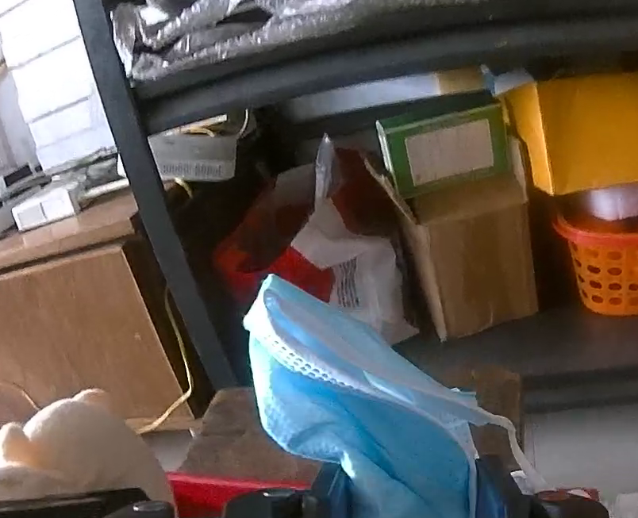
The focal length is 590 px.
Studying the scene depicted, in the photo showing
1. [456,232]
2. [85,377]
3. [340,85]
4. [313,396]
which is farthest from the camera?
[85,377]

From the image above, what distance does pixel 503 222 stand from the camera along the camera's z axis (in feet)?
2.038

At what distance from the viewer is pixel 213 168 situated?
0.684 metres

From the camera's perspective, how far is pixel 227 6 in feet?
1.548

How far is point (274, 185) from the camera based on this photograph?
0.757 meters

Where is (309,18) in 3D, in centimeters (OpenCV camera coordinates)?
(-1.3, -19.7, 45.8)

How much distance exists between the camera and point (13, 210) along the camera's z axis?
0.735m

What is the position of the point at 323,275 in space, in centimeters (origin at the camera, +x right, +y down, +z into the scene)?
(0.5, 1.9, 66.8)

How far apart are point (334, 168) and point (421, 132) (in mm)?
122

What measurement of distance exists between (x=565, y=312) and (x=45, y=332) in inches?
25.44

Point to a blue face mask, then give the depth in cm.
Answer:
[374,436], 12.1 cm

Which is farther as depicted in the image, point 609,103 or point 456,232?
point 456,232

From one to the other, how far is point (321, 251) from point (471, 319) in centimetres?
19.5

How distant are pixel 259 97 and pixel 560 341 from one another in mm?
418

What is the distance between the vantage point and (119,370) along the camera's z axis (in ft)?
2.270

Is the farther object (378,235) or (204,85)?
(378,235)

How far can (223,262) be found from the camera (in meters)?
0.640

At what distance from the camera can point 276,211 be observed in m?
0.720
